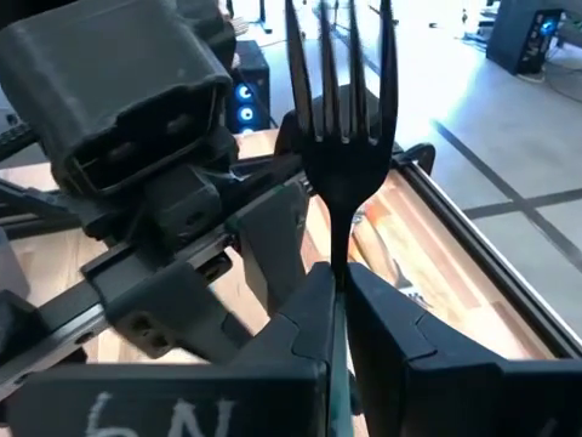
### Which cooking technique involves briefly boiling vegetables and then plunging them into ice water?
Blanching

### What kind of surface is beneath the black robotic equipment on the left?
A light wooden tabletop is beneath the black robotic equipment.

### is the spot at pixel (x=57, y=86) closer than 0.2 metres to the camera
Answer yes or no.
Yes.

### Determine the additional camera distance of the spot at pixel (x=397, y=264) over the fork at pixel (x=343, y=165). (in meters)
~0.402 metres.

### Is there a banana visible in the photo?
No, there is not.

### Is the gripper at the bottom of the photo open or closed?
The gripper is closed on a fork.

